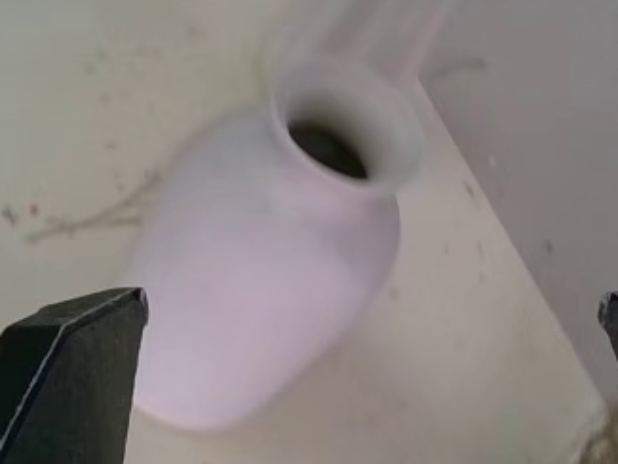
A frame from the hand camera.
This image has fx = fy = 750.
Q1. Please compute the straight-line distance between the spot at pixel <96, 366> and the spot at pixel <61, 160>. Use centimeters. A rough figure will do. Format: JSON
A1. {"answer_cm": 26}

Q2. Identify whichever of the spot at pixel <61, 160> and the spot at pixel <293, 105> lies farther from the camera. Format: JSON
A2. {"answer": "spot at pixel <61, 160>"}

Q3. The spot at pixel <307, 250> — depth (centimeters)? A rough figure will do. Format: JSON
A3. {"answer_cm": 20}

Q4. Given 6 centimeters, is the spot at pixel <96, 366> nearer the camera than that? Format: JSON
A4. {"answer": false}

Q5. How far away from the viewer does the spot at pixel <14, 457> sit (centimeters)? A rough figure will do. Format: JSON
A5. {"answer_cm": 6}

Q6. what depth is the spot at pixel <48, 383> at
Use centimeters. A rough figure will do. Format: JSON
A6. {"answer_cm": 7}

